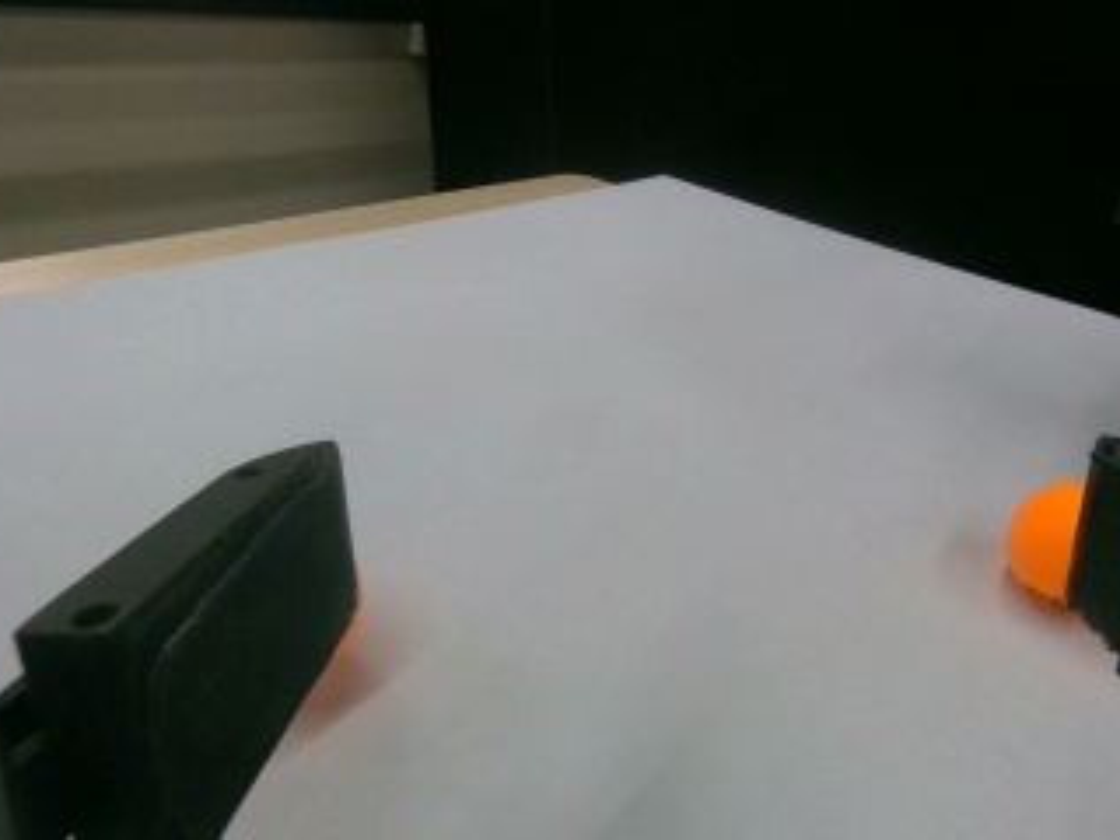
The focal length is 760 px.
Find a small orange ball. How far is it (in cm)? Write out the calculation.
Pixel: (1044, 523)
Opposite edges: (1032, 589), (1050, 485)
Apparent span = √((1050 - 1032)² + (589 - 485)²) = 106 px
Real span ≈ 3.2 cm
Depth = focal length · real span / apparent span = 760 · 3.2 / 106 = 22.9 cm
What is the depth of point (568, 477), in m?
0.266
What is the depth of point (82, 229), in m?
1.270
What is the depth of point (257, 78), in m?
1.378
